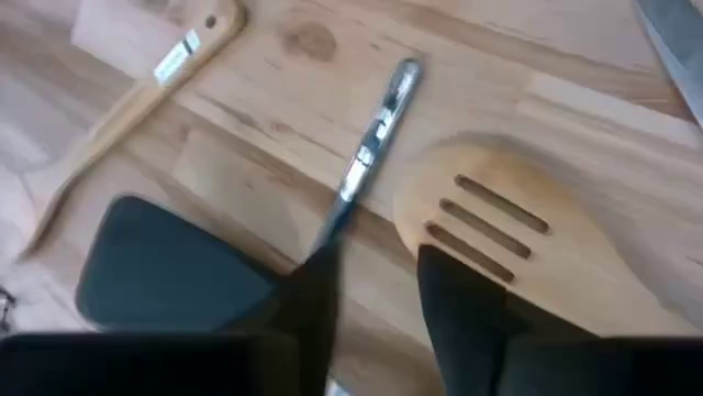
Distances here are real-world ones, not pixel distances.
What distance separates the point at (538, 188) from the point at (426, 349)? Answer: Approximately 3.4 in
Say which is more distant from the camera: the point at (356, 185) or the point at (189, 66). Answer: The point at (189, 66)
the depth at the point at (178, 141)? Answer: Approximately 8.9 in
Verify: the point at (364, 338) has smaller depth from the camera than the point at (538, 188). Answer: Nope
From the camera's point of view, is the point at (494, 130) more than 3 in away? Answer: Yep
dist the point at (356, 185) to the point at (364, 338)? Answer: Approximately 3.0 in
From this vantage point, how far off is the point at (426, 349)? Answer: Approximately 6.4 in
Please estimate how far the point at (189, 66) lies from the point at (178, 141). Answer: Approximately 1.8 in
